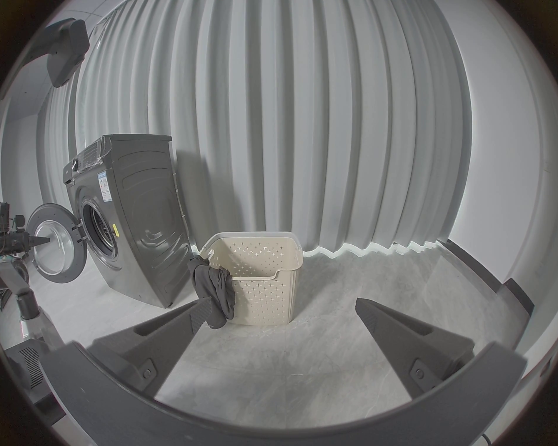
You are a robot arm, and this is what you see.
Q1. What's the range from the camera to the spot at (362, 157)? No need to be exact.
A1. 849 mm

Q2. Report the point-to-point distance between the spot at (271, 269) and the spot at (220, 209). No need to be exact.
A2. 529 mm

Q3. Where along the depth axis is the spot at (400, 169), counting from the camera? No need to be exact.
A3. 818 mm

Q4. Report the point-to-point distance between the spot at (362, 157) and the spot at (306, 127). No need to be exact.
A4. 402 mm

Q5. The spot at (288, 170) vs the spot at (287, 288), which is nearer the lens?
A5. The spot at (287, 288)

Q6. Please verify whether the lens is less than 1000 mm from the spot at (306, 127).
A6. Yes

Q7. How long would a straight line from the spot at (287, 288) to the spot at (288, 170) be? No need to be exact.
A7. 667 mm

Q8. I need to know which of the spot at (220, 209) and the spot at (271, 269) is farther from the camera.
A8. The spot at (220, 209)

